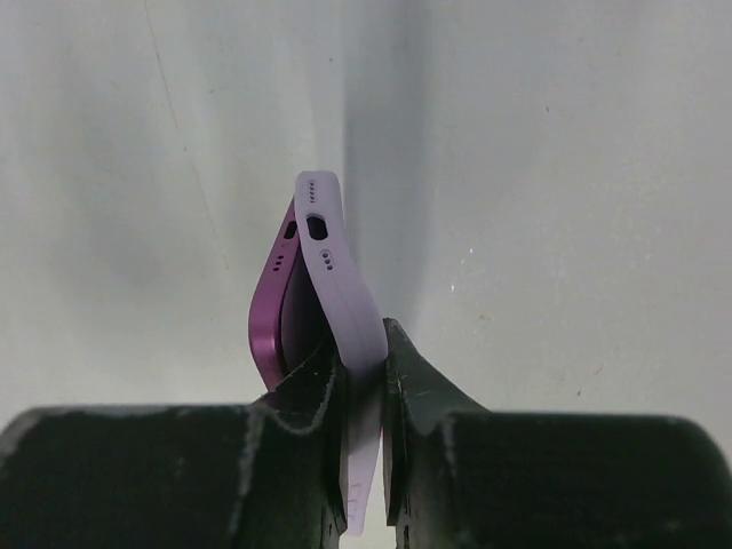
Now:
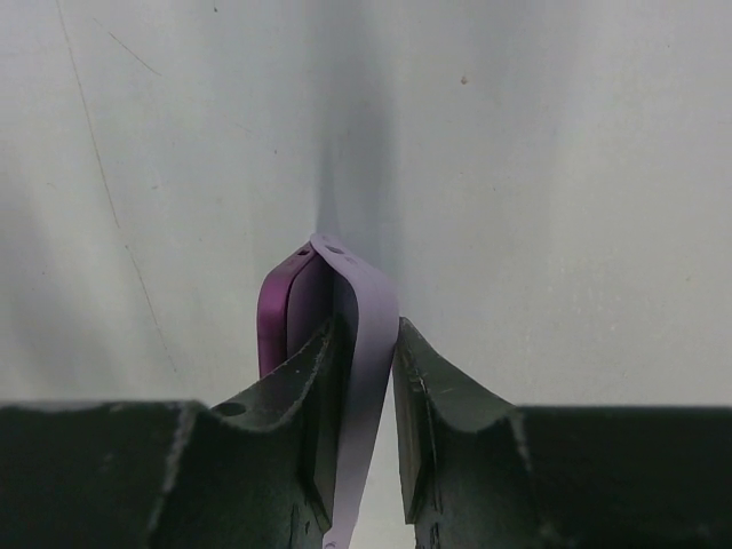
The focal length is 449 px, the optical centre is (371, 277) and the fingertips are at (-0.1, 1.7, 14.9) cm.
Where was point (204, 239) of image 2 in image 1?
[258, 148]
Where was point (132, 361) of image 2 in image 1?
[191, 260]
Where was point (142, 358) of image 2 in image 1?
[200, 257]
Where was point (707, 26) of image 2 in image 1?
out of view
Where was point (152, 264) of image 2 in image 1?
[210, 170]
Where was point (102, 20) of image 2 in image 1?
out of view
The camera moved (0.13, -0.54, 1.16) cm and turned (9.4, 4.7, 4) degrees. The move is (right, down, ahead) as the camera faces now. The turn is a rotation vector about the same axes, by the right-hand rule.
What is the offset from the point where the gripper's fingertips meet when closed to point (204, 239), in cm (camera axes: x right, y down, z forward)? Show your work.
In image 1: (258, 148)
Lens distortion: small
With the camera's turn undone = (258, 148) rotated by (-9.4, -4.7, -4) degrees = (216, 232)
Parallax in x = 216 - 204 = 12 px
Pixels from centre = 216 - 371 = -155 px
Depth = (focal length * move right - pixels from centre * move ahead) / parallax = (449 * 0.13 - (-155) * 1.16) / 12 = (58.37 - (-179.8)) / 12 = 238.17 / 12 = 19.8 cm
Right of the camera = (x - centre x) * depth / focal length = (204 - 371) * 19.8 / 449 = -7.4 cm
Down from the camera = (y - centre y) * depth / focal length = (239 - 277) * 19.8 / 449 = -1.7 cm
Offset = (right, down, depth) - fingertips = (-7.4, -1.7, 19.8) - (-0.1, 1.7, 14.9) = (-7.3, -3.4, 4.9) cm
Between the fingers? no
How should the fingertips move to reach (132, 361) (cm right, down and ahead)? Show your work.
In image 1: (191, 260)
Lens distortion: small, but the shift is too small to rely on once the turn is undone
Depth by eye ~ 22.0 cm
Right of the camera ~ -11.9 cm
Down from the camera ~ 4.2 cm
Offset = (right, down, depth) - fingertips = (-11.9, 4.2, 22.0) - (-0.1, 1.7, 14.9) = (-11.8, 2.5, 7.1) cm
Between the fingers? no
